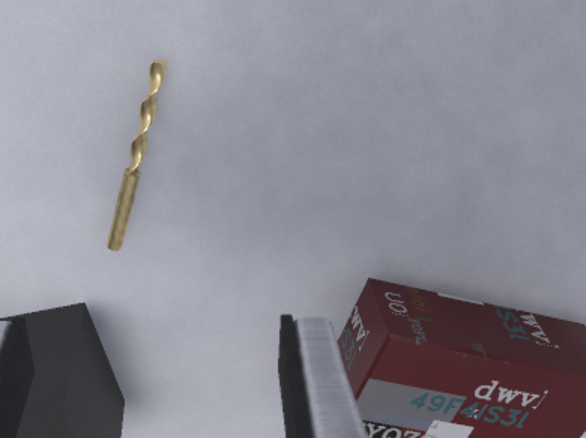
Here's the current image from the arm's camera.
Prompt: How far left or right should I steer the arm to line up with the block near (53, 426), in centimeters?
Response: 2.7 centimeters left

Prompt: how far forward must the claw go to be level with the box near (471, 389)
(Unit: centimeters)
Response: 4.3 centimeters

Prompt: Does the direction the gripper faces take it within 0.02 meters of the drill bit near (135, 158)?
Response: Yes

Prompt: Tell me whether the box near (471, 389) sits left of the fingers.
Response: No

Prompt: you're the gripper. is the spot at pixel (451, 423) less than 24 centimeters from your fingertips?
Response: Yes

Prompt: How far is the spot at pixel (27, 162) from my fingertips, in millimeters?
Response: 74 millimeters

